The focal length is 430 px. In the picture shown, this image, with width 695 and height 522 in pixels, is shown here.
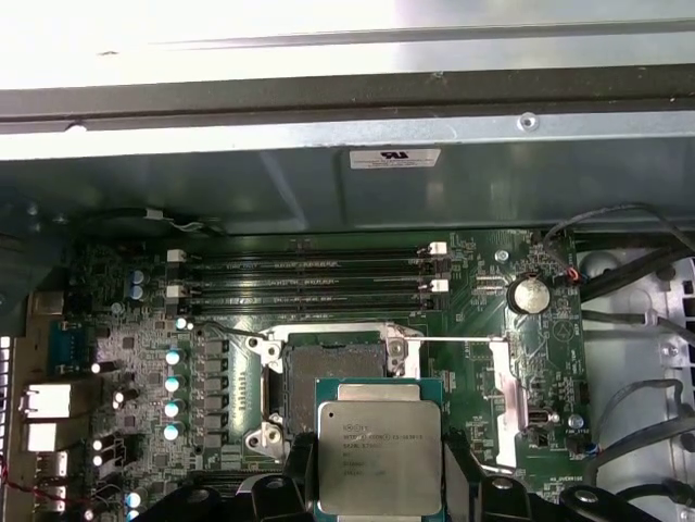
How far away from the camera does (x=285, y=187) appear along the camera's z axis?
17.6cm

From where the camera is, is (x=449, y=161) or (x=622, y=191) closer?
(x=449, y=161)

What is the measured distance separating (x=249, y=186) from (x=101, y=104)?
69 millimetres

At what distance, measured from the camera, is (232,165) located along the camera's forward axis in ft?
0.491

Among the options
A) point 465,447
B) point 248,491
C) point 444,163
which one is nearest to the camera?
point 248,491

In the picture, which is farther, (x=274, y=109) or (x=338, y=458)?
(x=338, y=458)

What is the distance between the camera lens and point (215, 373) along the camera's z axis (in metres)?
0.248

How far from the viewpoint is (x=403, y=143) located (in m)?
0.107

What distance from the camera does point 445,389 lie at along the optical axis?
0.800ft

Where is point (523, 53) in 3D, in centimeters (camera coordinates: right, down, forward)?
(12.2, -14.6, 29.2)

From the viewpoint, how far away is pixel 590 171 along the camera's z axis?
0.526ft

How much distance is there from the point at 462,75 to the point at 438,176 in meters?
0.062

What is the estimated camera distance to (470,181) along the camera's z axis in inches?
6.76

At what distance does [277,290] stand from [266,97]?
15.6 centimetres

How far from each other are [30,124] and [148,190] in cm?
7.1

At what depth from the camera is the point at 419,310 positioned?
24.8cm

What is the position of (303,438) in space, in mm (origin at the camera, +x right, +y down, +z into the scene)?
(-14, 55, 139)

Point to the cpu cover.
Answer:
(500, 378)

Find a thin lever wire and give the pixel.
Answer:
[440,340]
